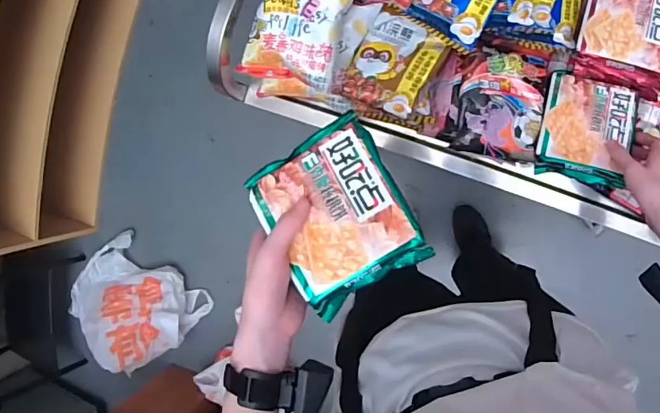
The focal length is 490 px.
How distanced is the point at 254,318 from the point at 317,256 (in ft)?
0.261

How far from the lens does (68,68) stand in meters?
1.359

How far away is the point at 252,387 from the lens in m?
0.418

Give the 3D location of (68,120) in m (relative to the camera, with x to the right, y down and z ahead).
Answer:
(-0.887, -0.272, 1.442)

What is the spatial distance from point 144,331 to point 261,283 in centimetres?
138.1

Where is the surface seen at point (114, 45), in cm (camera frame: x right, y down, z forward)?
(-77.1, -53.3, 151.2)

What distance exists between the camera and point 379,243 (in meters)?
0.420

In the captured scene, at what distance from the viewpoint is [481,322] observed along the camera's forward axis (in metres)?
0.457

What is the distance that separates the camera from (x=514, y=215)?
131.9cm

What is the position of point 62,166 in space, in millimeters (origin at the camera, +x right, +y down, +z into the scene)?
(-923, -126, 1481)

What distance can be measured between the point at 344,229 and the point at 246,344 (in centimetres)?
13.7

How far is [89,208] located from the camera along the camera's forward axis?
65.17 inches

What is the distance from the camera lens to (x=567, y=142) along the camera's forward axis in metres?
0.571

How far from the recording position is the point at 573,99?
0.569 m

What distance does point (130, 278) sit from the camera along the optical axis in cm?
176.8

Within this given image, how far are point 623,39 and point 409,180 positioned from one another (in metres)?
0.928
